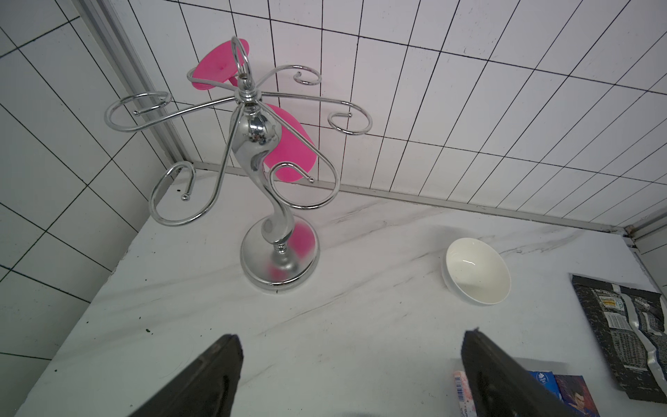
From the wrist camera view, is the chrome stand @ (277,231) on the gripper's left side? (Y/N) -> Y.
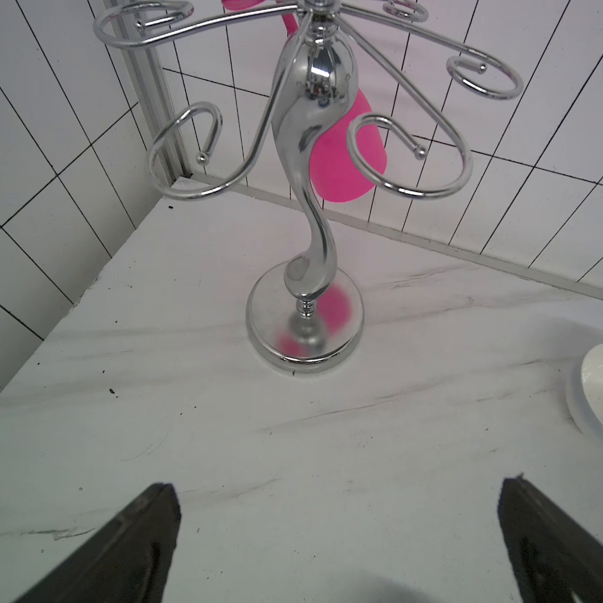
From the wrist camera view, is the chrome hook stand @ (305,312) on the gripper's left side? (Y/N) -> Y.
